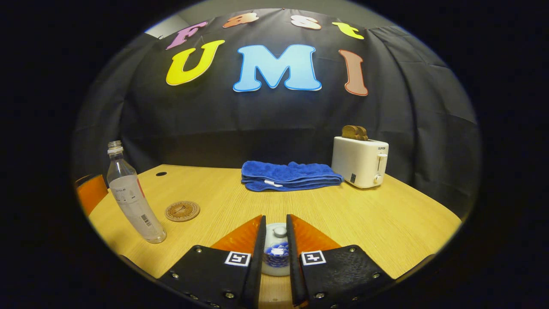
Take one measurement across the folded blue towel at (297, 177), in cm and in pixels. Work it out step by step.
Physical size ~ 33.5 cm
Opposite edges: (241, 176), (343, 178)
Size in pixels = sqrt((343 - 241)**2 + (178 - 176)**2) = 102 px
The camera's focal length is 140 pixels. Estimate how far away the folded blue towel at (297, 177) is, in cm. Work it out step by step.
Distance from the camera = focal length * physical size / size in pixels = 140 * 33.5 / 102 = 46.0 cm
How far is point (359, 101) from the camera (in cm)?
53.3
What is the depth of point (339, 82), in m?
0.50
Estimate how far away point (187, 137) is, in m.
0.54
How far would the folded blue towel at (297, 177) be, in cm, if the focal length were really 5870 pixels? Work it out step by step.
Distance from the camera = focal length * physical size / size in pixels = 5870 * 33.5 / 102 = 1927.9 cm
